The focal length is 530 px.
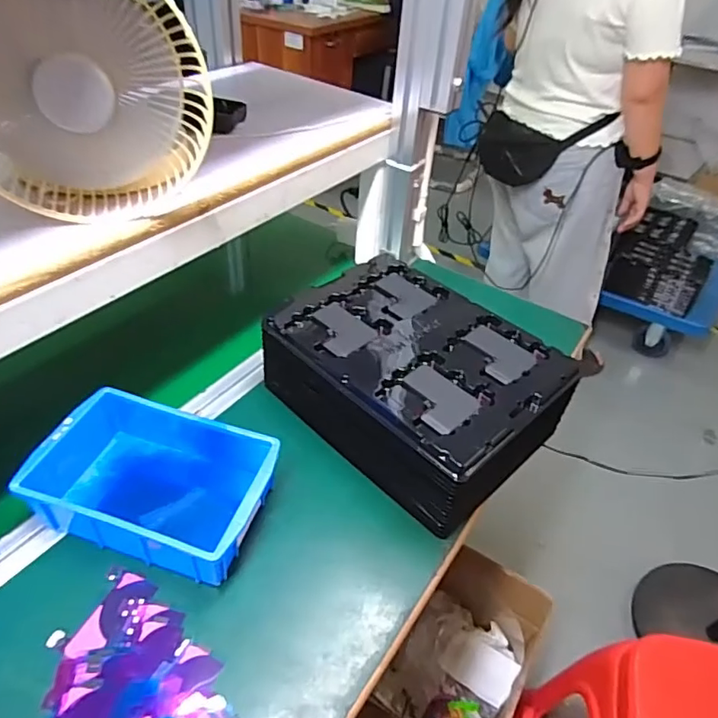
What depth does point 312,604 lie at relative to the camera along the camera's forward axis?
0.46m

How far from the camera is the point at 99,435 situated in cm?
52.5

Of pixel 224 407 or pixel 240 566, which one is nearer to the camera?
pixel 240 566

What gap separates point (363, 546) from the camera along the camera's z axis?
50.1 centimetres

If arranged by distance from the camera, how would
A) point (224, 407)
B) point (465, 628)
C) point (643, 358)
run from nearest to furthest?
point (224, 407)
point (465, 628)
point (643, 358)

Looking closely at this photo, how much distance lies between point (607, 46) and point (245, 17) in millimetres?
1703

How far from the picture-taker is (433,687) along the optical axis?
2.958 ft

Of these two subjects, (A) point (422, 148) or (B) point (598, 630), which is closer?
(A) point (422, 148)

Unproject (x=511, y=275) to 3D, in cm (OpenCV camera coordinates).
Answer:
(46.2, -25.2, 163.4)

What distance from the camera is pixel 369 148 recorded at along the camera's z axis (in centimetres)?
72.9

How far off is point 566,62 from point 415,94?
2.342 feet

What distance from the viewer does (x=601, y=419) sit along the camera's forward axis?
1902 millimetres

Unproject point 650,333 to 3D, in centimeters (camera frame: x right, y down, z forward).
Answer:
(100.7, -8.4, 185.2)

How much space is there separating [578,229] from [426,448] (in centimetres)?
113.9

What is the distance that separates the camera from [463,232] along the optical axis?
1686mm

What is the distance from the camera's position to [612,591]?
1.34m

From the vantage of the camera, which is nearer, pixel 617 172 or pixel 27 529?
pixel 27 529

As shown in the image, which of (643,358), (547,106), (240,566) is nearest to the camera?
(240,566)

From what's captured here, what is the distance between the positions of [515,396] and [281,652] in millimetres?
309

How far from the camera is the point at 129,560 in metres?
0.46

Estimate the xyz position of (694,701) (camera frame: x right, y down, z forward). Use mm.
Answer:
(416, 426, 646)

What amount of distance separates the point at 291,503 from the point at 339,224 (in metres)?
0.51

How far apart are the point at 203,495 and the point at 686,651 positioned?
2.140 ft
